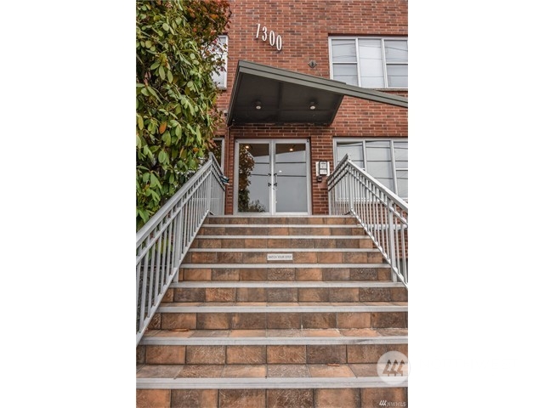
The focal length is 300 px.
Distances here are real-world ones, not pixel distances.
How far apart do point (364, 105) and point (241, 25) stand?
3289mm

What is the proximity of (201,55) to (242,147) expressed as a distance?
3.83 m

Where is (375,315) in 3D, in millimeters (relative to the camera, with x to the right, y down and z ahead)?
(906, 981, 2666)

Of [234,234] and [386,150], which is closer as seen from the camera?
[234,234]

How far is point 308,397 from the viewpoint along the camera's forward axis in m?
1.94

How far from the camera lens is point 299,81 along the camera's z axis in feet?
15.3

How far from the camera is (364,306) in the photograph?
2.77 meters

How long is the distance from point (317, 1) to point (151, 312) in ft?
24.4

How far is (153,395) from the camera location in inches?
75.9

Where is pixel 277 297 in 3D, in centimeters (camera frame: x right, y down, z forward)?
(5, 91, 296)

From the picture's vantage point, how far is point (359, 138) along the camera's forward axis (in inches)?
267

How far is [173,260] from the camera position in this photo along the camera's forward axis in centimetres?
297

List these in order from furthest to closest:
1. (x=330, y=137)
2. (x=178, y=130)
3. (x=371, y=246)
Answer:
(x=330, y=137)
(x=371, y=246)
(x=178, y=130)

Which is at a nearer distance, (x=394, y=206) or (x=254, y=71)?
(x=394, y=206)

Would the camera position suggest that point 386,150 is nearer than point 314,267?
No

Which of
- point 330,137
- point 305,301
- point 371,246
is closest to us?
point 305,301

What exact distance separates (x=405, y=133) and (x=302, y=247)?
4.39m

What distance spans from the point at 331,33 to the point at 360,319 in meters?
6.61

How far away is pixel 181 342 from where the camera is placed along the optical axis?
7.50ft

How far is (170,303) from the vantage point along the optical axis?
286 cm

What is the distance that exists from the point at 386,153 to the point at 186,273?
17.5ft

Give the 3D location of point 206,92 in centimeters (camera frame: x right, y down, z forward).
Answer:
(-64, -110, 299)

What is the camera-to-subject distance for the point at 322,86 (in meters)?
4.74
